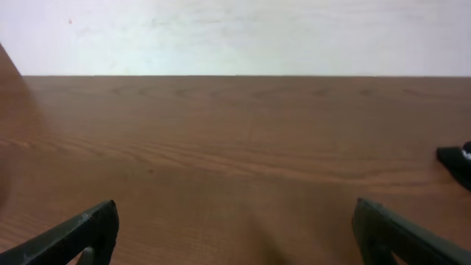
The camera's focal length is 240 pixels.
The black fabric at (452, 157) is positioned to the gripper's right.
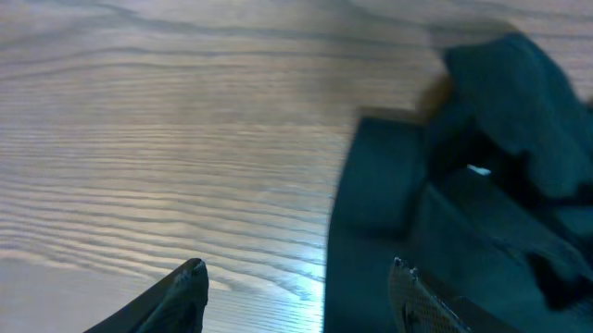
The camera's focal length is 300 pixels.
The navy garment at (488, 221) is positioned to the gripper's right.
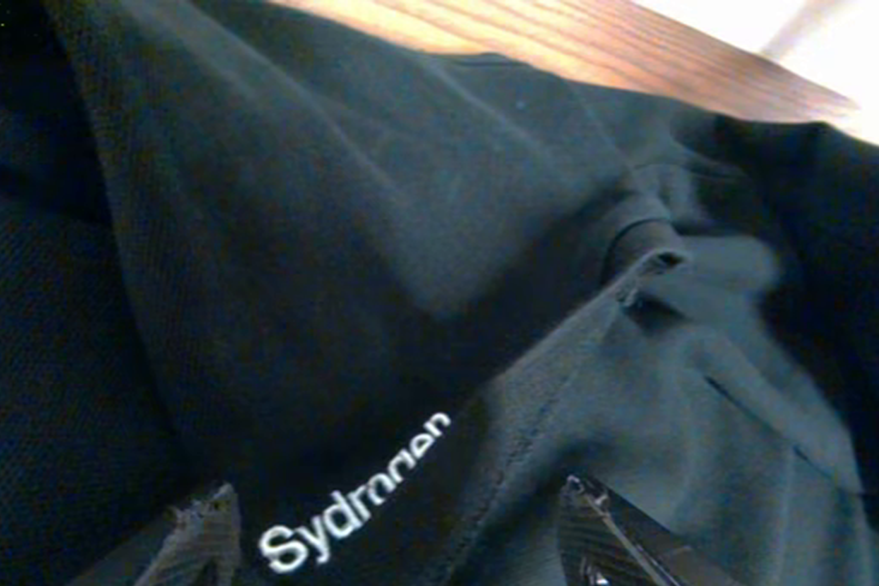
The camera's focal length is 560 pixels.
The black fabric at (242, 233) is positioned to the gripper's left.
